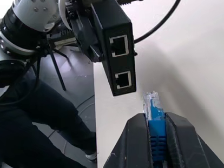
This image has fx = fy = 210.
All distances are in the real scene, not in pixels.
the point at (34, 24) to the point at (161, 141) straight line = 0.24 meters
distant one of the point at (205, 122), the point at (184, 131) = the point at (205, 122)
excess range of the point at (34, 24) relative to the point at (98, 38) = 0.12 meters
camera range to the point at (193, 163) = 0.06 meters
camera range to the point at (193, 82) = 0.28 meters
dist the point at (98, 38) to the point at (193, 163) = 0.11 meters
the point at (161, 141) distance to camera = 0.08 meters
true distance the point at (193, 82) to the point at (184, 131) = 0.22 meters
